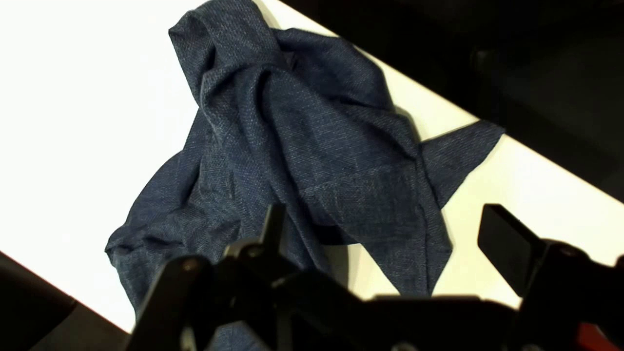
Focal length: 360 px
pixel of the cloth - (341,137)
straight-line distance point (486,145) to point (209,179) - 40 centimeters
